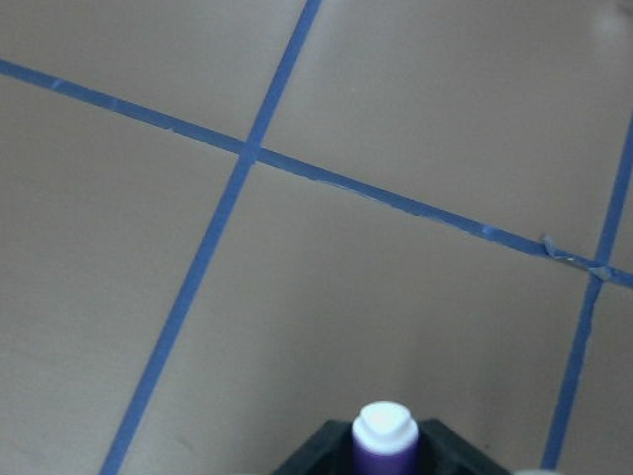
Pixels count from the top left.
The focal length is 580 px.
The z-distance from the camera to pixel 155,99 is 39.9cm.
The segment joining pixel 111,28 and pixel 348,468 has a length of 37.3cm.
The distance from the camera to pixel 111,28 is 41.2cm.
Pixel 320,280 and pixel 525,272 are 13.4cm apart.
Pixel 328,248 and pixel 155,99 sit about 15.6cm from each other.
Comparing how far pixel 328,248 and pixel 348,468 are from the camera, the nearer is pixel 348,468.
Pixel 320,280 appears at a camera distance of 37.2cm.
